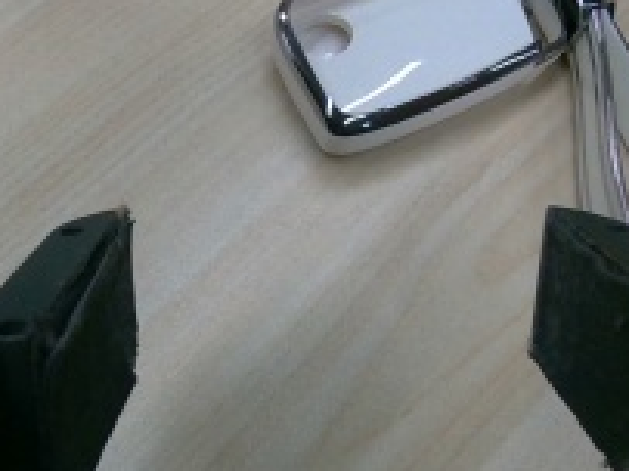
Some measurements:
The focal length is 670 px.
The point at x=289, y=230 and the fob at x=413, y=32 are 53 millimeters apart.
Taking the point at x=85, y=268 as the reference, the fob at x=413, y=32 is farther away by 70 millimeters.
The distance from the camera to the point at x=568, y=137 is 158 millimeters.
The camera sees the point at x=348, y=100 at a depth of 144 millimeters.
